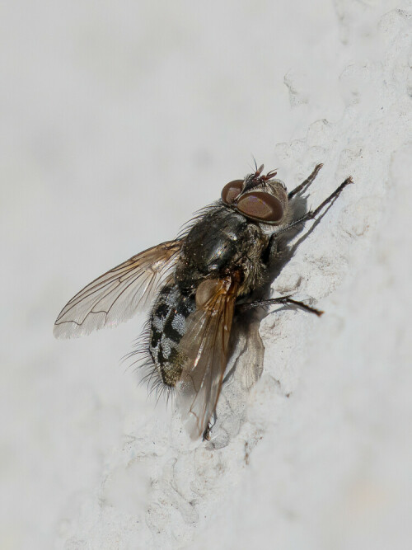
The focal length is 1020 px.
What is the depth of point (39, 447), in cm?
4.7
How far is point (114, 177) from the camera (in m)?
0.053
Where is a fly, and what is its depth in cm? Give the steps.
Pixel: (199, 288)
Edge pixels: (142, 350), (318, 164)
Span in pixels = √((318 - 142)² + (350 - 164)²) = 256 px
Physical span ≈ 1.1 cm
Distance = focal length · physical span / span in pixels = 1020 · 1.1 / 256 = 4.4 cm
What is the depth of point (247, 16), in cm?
5.2
